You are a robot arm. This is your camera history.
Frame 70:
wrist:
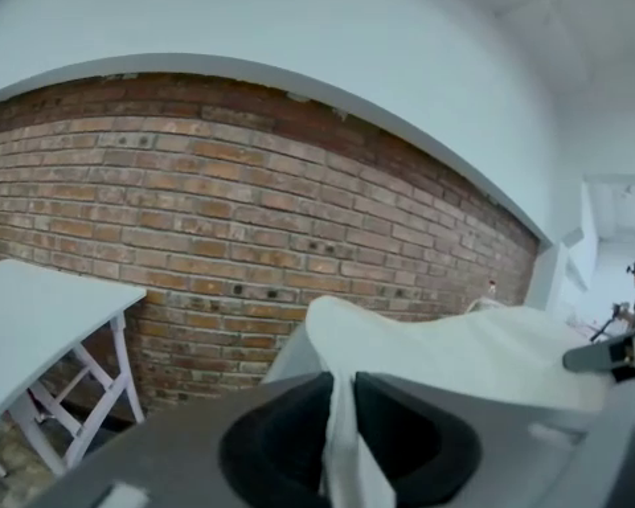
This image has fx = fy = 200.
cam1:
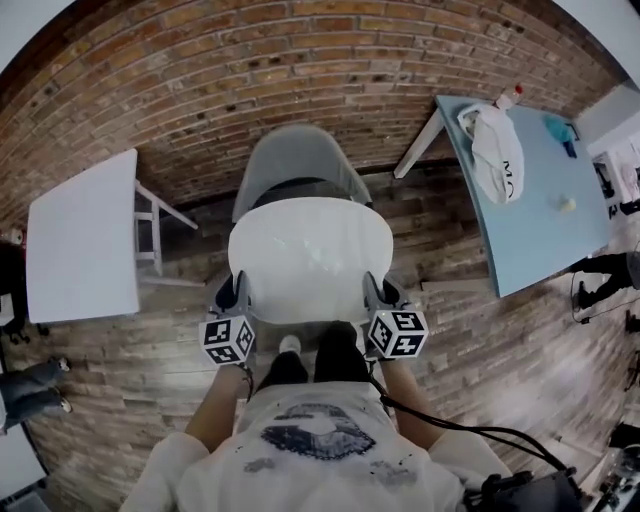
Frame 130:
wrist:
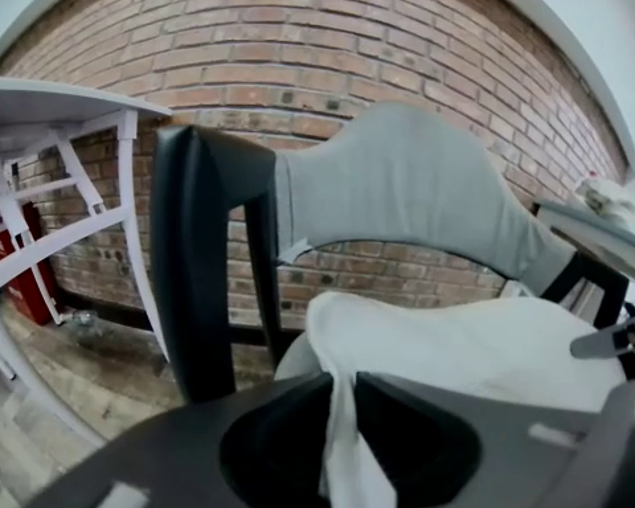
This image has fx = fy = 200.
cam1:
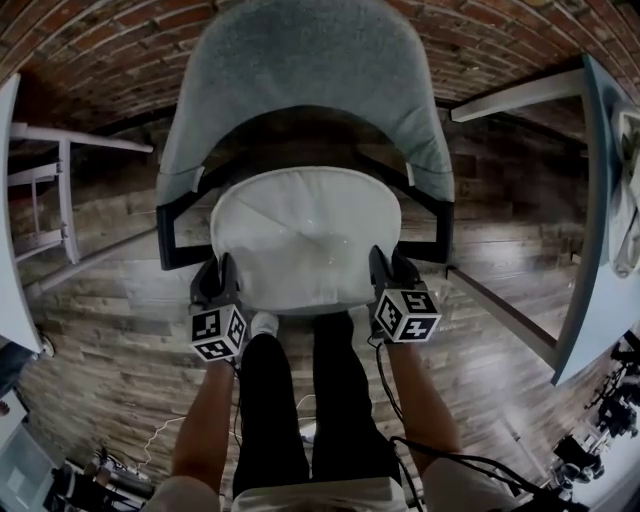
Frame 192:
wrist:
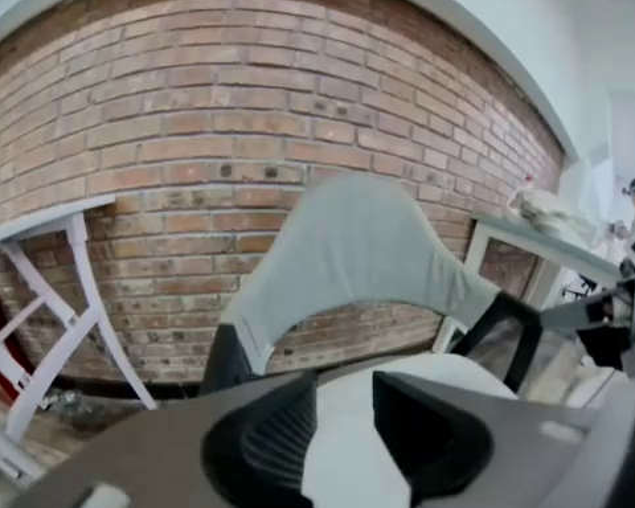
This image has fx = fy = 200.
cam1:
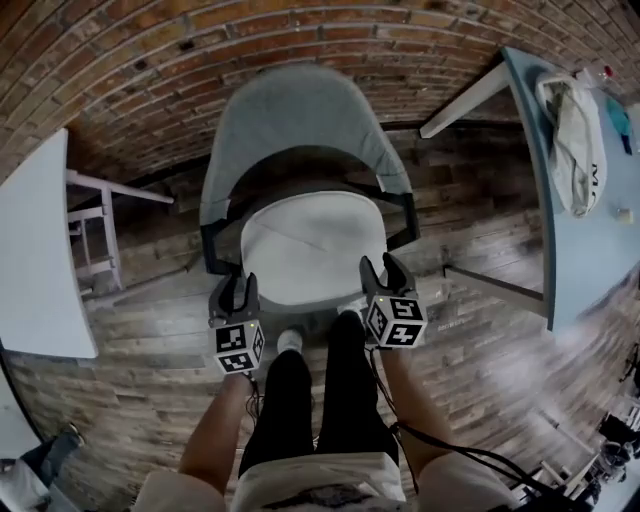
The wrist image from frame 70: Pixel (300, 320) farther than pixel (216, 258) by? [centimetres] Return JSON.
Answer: {"answer_cm": 8.9}
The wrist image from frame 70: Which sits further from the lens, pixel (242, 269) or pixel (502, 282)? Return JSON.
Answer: {"answer": "pixel (502, 282)"}
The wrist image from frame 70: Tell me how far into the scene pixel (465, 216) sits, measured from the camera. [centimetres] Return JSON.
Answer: {"answer_cm": 83.3}
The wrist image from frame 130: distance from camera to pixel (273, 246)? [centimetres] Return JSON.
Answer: {"answer_cm": 19.7}
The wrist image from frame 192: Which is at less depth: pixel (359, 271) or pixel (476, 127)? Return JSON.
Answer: {"answer": "pixel (359, 271)"}
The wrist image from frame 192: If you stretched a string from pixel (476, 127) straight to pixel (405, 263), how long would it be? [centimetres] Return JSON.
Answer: {"answer_cm": 69.4}
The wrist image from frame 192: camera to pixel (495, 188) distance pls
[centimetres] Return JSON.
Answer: {"answer_cm": 70.3}
